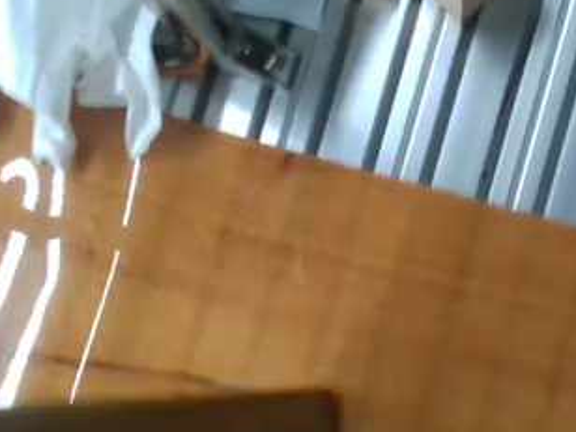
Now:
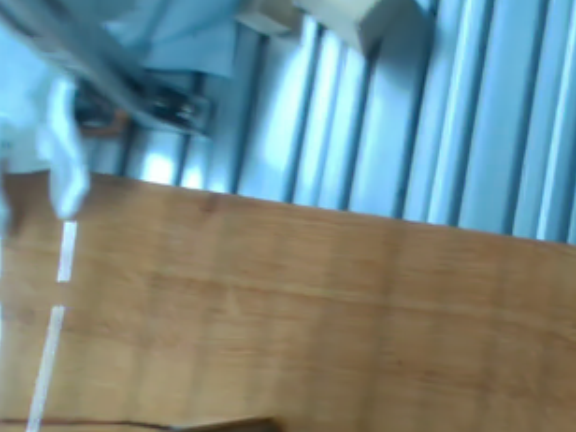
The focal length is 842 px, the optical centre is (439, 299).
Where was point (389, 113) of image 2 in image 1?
[483, 87]
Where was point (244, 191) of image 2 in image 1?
[323, 153]
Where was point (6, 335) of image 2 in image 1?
[64, 273]
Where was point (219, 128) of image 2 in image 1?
[303, 83]
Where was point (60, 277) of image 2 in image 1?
[125, 220]
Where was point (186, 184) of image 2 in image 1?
[263, 138]
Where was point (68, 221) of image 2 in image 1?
[138, 162]
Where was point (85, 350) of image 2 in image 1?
[143, 298]
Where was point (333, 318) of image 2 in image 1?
[403, 295]
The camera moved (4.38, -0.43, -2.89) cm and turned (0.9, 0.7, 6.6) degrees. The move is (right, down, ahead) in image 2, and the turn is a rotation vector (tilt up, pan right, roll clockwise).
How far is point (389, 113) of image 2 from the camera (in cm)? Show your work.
Match in image 1: (483, 87)
Lens distortion: small
With the camera's turn undone = (483, 87) rotated by (-0.9, -0.7, -6.6) degrees = (449, 98)
Disparity in x = 449 - 389 = 60 px
Pixels from centre = 449 - 439 = 10 px
Depth = (focal length · move right - pixels from centre · move ahead) / disparity = (842 · 4.38 - 10 · (-2.89)) / 60 = (3687.96 - (-28.9)) / 60 = 3716.86 / 60 = 61.9 cm
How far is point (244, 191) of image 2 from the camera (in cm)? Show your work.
Match in image 1: (323, 153)
Lens distortion: small
With the camera's turn undone = (323, 153) rotated by (-0.9, -0.7, -6.6) degrees = (298, 181)
Disparity in x = 298 - 244 = 54 px
Pixels from centre = 298 - 439 = -141 px
Depth = (focal length · move right - pixels from centre · move ahead) / disparity = (842 · 4.38 - (-141) · (-2.89)) / 54 = (3687.96 - 407.49) / 54 = 3280.47 / 54 = 60.7 cm
